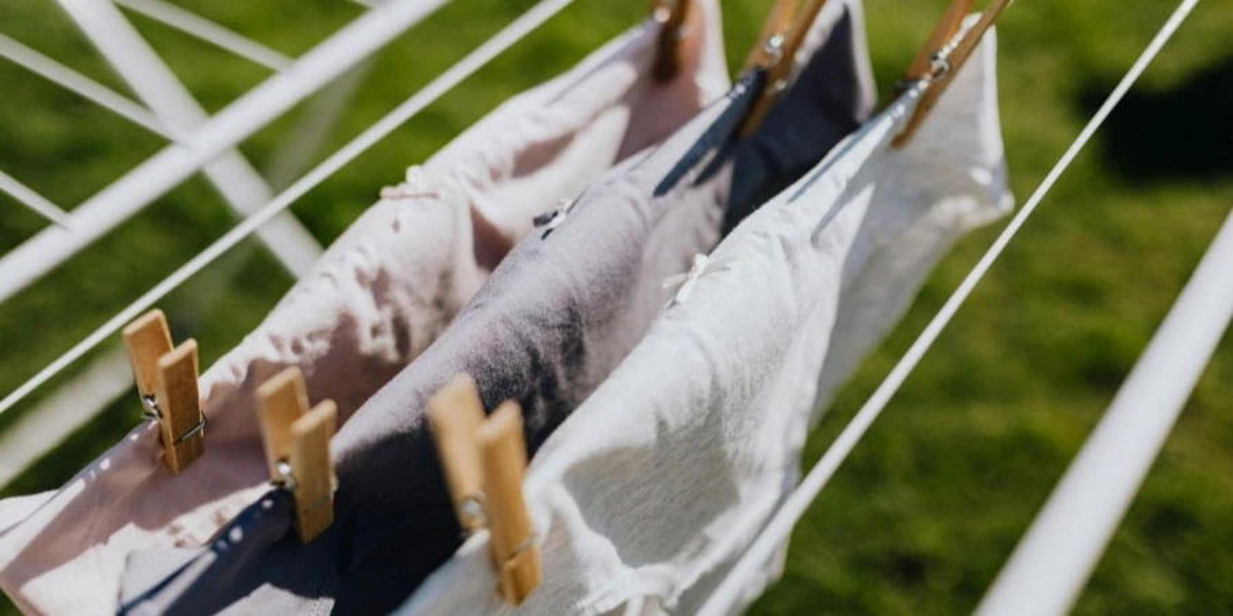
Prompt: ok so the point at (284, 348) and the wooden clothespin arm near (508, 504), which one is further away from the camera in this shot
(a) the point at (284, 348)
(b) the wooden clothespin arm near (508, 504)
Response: a

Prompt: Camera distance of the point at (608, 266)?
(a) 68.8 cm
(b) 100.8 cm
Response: a

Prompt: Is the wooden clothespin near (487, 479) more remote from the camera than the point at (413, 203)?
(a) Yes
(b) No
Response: b

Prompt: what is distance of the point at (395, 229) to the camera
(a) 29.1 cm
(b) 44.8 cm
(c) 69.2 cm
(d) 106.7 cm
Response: c

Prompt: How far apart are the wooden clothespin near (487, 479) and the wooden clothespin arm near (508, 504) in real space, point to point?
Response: 1.6 cm

